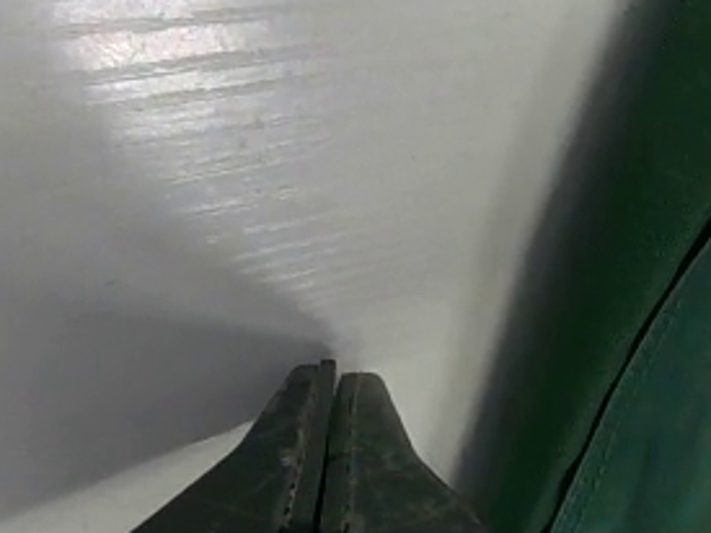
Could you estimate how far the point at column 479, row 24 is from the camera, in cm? 13.7
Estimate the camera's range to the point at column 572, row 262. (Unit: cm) 17.0
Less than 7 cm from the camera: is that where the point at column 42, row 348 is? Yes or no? no
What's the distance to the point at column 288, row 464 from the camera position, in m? 0.104
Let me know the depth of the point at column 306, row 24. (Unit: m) 0.124
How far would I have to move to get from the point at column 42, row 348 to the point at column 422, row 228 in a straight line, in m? 0.056
